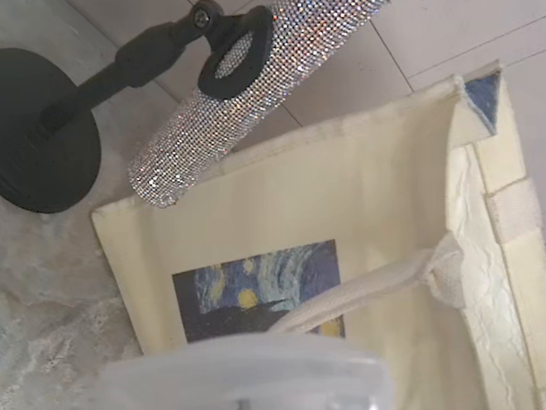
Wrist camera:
**So which is further, the black stand seen at column 29, row 133 or the surface at column 397, row 253?**
black stand seen at column 29, row 133

**Determine whether the surface at column 81, row 368 is positioned at a distance of less than 0.28 m from the camera. Write 1 for yes and 0 for no.**
0

**Report the point-to-point distance between the surface at column 397, row 253 and the black stand seen at column 29, row 133. (Unit: metres) Round it. Number only.**
0.26

**So how far away from us is the surface at column 308, row 164 in this picture, in metres? Round it. Number only.**
0.35

**Tell me the distance from the camera to the surface at column 38, row 216. (Unit: metres) Round it. Number only.**
0.39

**How far off is the surface at column 468, row 100 from whoever took this picture, in metres? Round it. Number only.**
0.31

